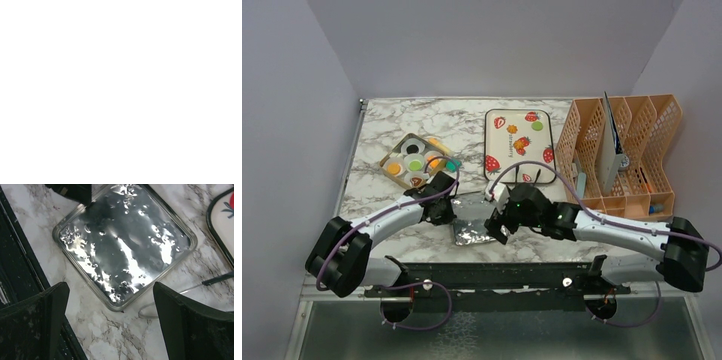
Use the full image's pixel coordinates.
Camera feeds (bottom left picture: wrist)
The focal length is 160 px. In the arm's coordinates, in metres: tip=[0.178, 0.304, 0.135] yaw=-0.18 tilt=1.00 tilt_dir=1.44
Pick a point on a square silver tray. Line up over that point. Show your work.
Square silver tray: at (124, 242)
Where the gripper would land: (119, 286)
Error right in the picture ≈ 0.011 m
Error up in the picture ≈ 0.074 m
Picture right, in the arm's axes = (cos(yaw), sin(yaw)) = (cos(-0.18), sin(-0.18)) = (0.984, -0.179)
Picture up, in the arm's axes = (-sin(yaw), cos(yaw)) = (0.179, 0.984)
Move = error right * picture right + error up * picture up = 0.011 * (0.984, -0.179) + 0.074 * (0.179, 0.984) = (0.024, 0.071) m
Target = tip + move = (0.178, 0.304) + (0.024, 0.071) = (0.202, 0.375) m
Distance to move = sqrt(0.024^2 + 0.071^2) = 0.075 m
Lined up before the move (within 0.02 m)? 0.075 >= 0.02, so no
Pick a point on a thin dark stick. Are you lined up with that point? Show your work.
Thin dark stick: at (221, 277)
Where the gripper would land: (119, 286)
Error right in the picture ≈ 0.152 m
Error up in the picture ≈ 0.008 m
Picture right, in the arm's axes = (cos(yaw), sin(yaw)) = (cos(-0.18), sin(-0.18)) = (0.984, -0.179)
Picture up, in the arm's axes = (-sin(yaw), cos(yaw)) = (0.179, 0.984)
Move = error right * picture right + error up * picture up = 0.152 * (0.984, -0.179) + 0.008 * (0.179, 0.984) = (0.151, -0.019) m
Target = tip + move = (0.178, 0.304) + (0.151, -0.019) = (0.329, 0.285) m
Distance to move = sqrt(0.151^2 + (-0.019)^2) = 0.152 m
Lined up (within 0.02 m)? 0.152 >= 0.02, so no
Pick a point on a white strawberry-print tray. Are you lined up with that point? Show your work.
White strawberry-print tray: at (227, 228)
Where the gripper would land: (119, 286)
Error right in the picture ≈ 0.182 m
Error up in the picture ≈ 0.089 m
Picture right, in the arm's axes = (cos(yaw), sin(yaw)) = (cos(-0.18), sin(-0.18)) = (0.984, -0.179)
Picture up, in the arm's axes = (-sin(yaw), cos(yaw)) = (0.179, 0.984)
Move = error right * picture right + error up * picture up = 0.182 * (0.984, -0.179) + 0.089 * (0.179, 0.984) = (0.195, 0.055) m
Target = tip + move = (0.178, 0.304) + (0.195, 0.055) = (0.373, 0.359) m
Distance to move = sqrt(0.195^2 + 0.055^2) = 0.203 m
Lined up (within 0.02 m)? 0.203 >= 0.02, so no
